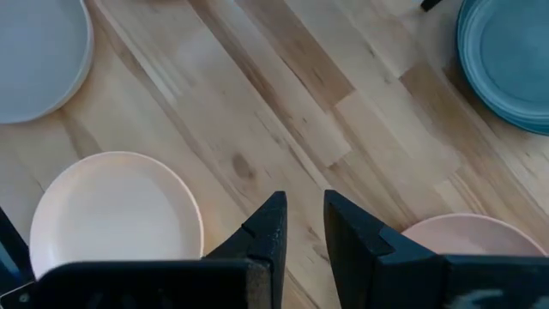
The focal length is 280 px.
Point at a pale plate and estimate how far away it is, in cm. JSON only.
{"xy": [117, 214], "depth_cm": 31.2}
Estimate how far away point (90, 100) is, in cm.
32.3
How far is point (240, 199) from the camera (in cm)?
30.9
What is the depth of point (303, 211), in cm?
30.5
